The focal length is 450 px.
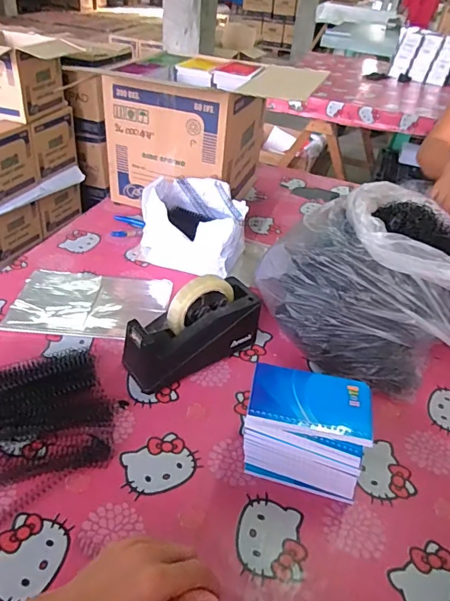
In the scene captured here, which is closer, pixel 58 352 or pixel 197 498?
pixel 197 498

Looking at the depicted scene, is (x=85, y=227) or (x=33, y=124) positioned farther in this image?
(x=33, y=124)

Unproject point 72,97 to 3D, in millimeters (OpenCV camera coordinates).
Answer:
(-820, -1088, 2350)

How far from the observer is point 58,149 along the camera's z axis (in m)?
2.349

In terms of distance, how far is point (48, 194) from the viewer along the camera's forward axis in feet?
7.775

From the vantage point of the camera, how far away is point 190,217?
948 mm

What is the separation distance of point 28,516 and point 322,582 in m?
0.322

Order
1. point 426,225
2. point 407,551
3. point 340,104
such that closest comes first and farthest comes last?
1. point 407,551
2. point 426,225
3. point 340,104

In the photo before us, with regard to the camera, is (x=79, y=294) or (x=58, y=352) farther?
(x=79, y=294)

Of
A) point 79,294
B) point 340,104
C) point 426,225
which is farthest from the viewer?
point 340,104

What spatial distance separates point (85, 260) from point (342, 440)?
2.029ft

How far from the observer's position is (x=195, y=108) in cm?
89.4

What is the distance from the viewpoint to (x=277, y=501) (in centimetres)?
54.9

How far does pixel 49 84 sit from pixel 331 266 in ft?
6.799

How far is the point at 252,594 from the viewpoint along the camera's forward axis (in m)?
0.472

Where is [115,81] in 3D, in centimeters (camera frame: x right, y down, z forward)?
(-22.9, -45.6, 91.1)

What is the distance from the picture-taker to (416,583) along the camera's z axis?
0.493 m

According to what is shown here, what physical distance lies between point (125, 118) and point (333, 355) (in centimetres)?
66.9

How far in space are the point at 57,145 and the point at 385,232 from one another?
216.8 cm

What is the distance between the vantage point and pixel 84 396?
0.619 meters

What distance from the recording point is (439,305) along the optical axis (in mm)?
676

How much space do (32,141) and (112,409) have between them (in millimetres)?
1956

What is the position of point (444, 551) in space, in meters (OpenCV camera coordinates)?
(0.242, 0.276, 0.520)
